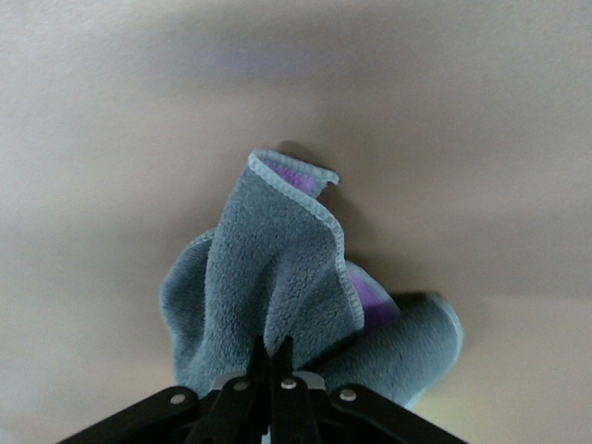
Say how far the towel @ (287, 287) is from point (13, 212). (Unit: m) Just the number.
0.194

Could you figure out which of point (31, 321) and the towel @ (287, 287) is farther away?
point (31, 321)

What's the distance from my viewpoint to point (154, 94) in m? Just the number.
0.156

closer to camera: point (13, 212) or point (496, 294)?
point (496, 294)

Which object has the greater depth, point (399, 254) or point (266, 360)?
point (399, 254)

